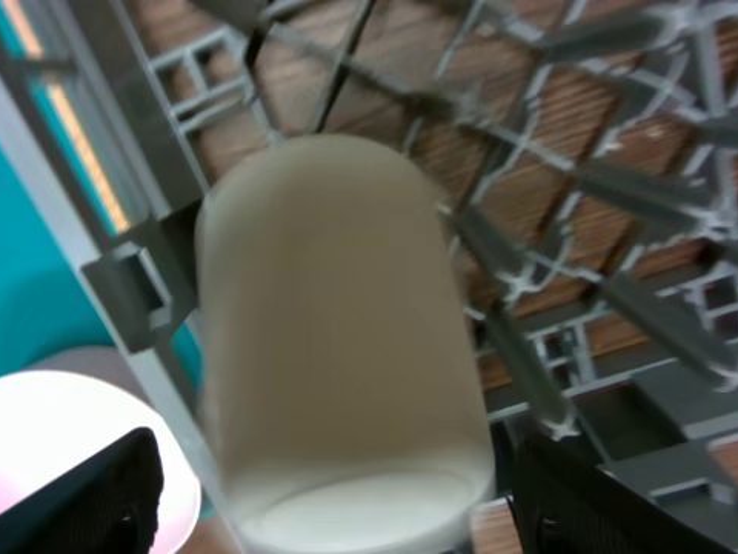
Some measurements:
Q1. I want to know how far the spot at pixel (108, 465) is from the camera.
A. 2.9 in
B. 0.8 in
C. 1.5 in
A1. A

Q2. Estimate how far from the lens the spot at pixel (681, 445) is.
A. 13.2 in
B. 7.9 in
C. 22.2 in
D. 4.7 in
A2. B

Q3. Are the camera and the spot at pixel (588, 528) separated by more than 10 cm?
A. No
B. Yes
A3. A

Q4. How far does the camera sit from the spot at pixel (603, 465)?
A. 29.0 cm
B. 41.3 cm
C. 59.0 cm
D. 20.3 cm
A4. D

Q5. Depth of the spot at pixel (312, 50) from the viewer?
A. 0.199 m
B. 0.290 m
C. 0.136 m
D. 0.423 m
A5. A

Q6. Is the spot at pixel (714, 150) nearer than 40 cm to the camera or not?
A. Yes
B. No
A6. A

